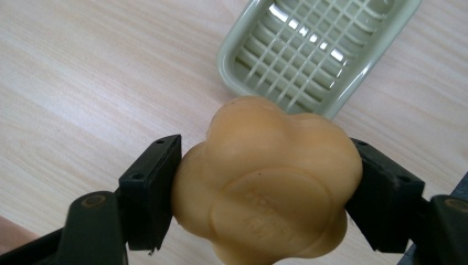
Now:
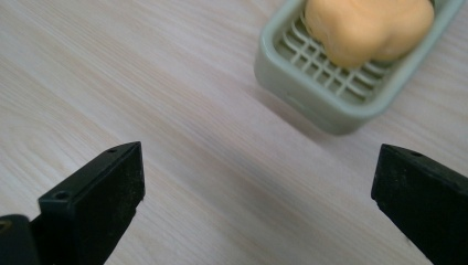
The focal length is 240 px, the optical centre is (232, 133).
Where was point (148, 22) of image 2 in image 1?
[110, 25]
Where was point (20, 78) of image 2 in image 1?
[9, 95]
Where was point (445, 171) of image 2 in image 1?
on the gripper
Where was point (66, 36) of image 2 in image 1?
[35, 47]
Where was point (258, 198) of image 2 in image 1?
hidden
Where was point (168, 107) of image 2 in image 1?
[147, 115]
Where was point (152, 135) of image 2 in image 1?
[139, 140]
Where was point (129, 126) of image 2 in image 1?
[118, 133]
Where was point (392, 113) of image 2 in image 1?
[346, 107]
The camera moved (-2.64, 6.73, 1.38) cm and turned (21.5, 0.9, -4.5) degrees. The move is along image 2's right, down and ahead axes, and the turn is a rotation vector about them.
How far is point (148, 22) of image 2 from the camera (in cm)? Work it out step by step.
Same point in image 1: (110, 25)
Lens distortion: small
Corrected for the turn = (110, 25) rotated by (-21.5, -0.9, 4.5) degrees = (122, 113)
Disparity in y = 113 - 22 = 91 px
Pixels from centre = 113 - 133 = -20 px
Depth = (focal length × move down - pixels from centre × move ahead) / disparity = (240 × 6.73 - (-20) × 1.38) / 91 = (1615.2 - (-27.6)) / 91 = 1642.8 / 91 = 18.1 cm
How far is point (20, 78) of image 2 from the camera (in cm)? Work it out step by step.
Same point in image 1: (9, 95)
Lens distortion: small
Corrected for the turn = (9, 95) rotated by (-21.5, -0.9, 4.5) degrees = (3, 168)
Disparity in y = 168 - 78 = 90 px
Pixels from centre = 168 - 133 = 35 px
Depth = (focal length × move down - pixels from centre × move ahead) / disparity = (240 × 6.73 - 35 × 1.38) / 90 = (1615.2 - 48.3) / 90 = 1566.9 / 90 = 17.4 cm
